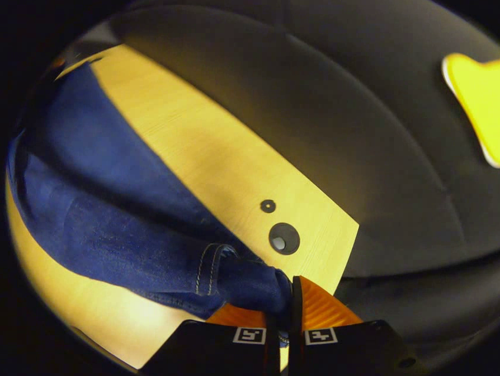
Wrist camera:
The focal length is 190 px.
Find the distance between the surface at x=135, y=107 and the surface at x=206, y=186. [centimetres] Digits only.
23.7
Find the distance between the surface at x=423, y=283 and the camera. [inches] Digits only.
10.0
